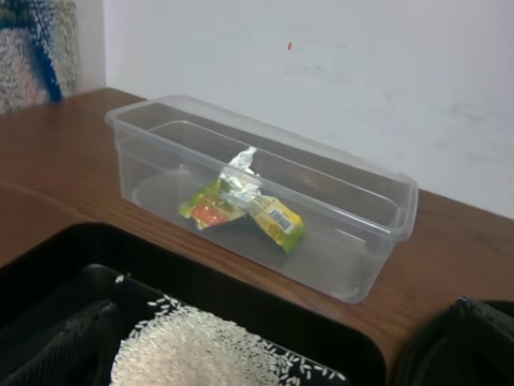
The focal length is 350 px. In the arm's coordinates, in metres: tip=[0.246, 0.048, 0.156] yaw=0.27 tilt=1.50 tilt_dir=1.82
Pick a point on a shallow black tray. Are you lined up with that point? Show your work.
Shallow black tray: pixel (93, 251)
Going straight down, the gripper lands: below the image
Error right in the image ≈ -0.132 m
Error up in the image ≈ 0.166 m
Image right, in the arm's axes = (cos(yaw), sin(yaw)) = (cos(0.27), sin(0.27)) = (0.964, 0.267)
Image up, in the arm's axes = (-sin(yaw), cos(yaw)) = (-0.267, 0.964)
Move = error right × image right + error up × image up = -0.132 × (0.964, 0.267) + 0.166 × (-0.267, 0.964) = (-0.172, 0.125) m
New position = tip + move = (0.246, 0.048) + (-0.172, 0.125) = (0.074, 0.173) m
Distance to move = √((-0.172)² + 0.125²) = 0.213 m
Lined up (within 0.02 m)? 0.213 ≥ 0.02, so no
